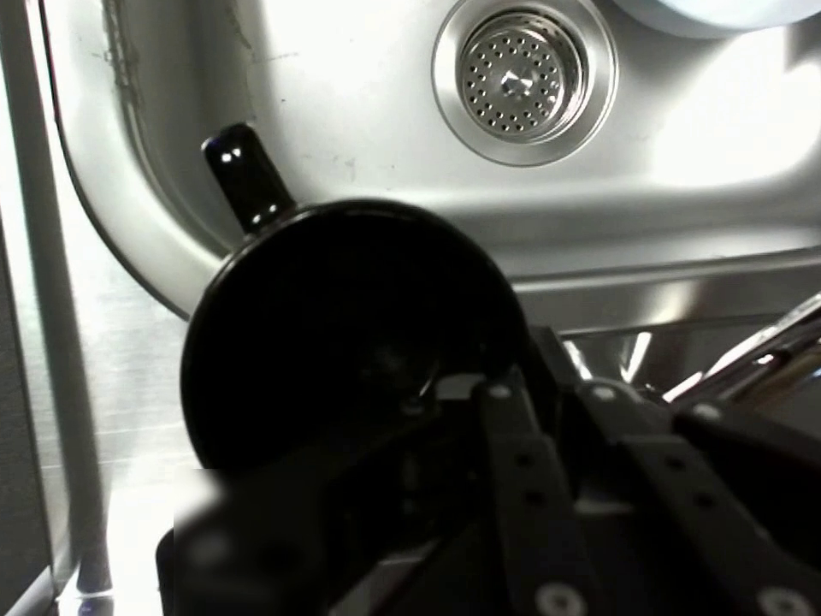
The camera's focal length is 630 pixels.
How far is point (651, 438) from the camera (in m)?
0.105
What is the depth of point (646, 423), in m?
0.117
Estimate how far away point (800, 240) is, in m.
0.398
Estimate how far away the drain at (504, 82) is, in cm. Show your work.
Physical size ~ 12.1 cm
Endpoints: (434, 82), (615, 82)
Apparent size = 615 - 434 = 181 px
Depth = focal length * physical size / apparent size = 630 * 12.1 / 181 = 42.1 cm
